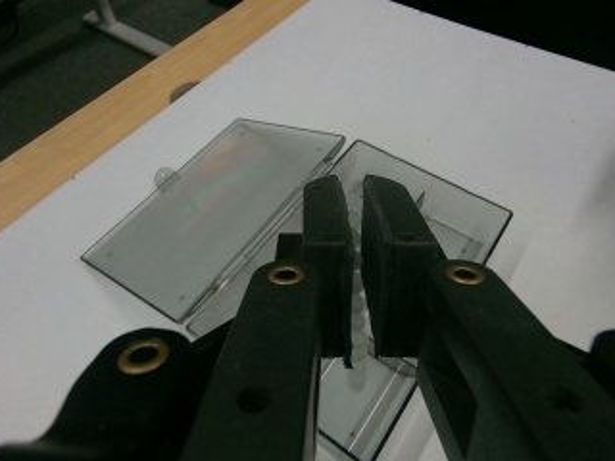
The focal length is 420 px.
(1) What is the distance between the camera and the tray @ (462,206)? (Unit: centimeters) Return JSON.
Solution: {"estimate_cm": 29.5}
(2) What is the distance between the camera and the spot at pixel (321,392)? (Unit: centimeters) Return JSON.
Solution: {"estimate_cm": 25.7}
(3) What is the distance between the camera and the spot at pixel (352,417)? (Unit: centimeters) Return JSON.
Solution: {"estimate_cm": 24.8}
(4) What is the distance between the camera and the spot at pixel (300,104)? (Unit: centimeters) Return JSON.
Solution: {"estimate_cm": 41.0}
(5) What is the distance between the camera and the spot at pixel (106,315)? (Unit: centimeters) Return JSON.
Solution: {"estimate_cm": 29.4}
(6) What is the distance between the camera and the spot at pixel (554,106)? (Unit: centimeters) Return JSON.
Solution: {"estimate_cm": 39.2}
